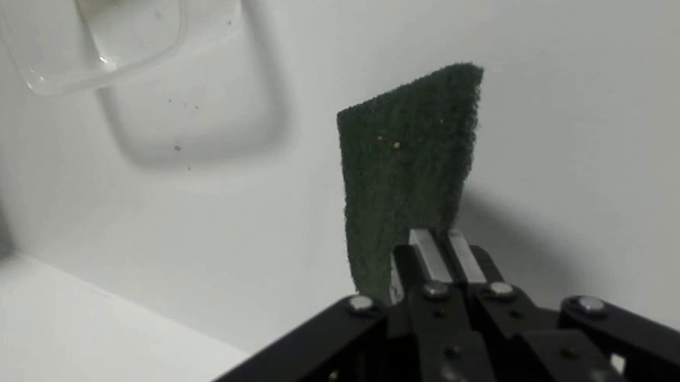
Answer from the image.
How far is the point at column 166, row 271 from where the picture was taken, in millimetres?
459

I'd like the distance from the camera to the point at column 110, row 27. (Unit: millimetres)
383

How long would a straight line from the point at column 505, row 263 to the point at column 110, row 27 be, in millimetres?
295

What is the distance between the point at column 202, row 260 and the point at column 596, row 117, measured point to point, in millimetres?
296

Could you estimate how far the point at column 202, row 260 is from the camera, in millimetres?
427

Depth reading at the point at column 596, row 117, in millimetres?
239

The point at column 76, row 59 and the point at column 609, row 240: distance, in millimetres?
372

